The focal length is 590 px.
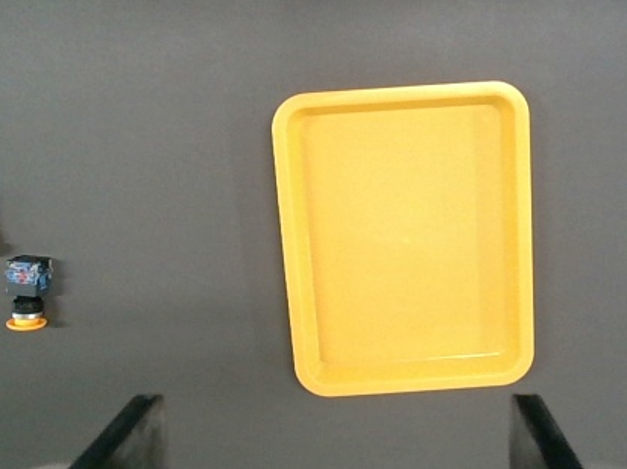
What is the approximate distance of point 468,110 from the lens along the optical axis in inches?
24.22

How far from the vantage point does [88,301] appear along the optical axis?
703 mm

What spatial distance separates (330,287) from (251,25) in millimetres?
299

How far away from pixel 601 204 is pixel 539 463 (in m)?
0.580

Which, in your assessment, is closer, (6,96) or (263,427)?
(6,96)

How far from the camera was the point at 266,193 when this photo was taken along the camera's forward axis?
0.657 meters

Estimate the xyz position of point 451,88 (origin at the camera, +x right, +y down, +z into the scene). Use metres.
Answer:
(0.142, -0.150, 0.587)

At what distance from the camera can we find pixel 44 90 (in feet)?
2.151

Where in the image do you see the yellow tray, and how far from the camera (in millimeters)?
(403, 236), 650 millimeters

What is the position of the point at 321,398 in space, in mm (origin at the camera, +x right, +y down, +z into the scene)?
(10, 193, 703)

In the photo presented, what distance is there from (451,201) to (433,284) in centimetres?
9.7

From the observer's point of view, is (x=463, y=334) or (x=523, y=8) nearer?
(x=523, y=8)

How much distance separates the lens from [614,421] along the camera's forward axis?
0.677m

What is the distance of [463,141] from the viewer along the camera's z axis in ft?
2.042

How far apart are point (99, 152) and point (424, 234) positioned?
0.370 meters

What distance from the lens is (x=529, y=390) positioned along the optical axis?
67.8cm

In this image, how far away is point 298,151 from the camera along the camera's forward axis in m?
0.631

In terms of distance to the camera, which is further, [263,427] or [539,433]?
[263,427]
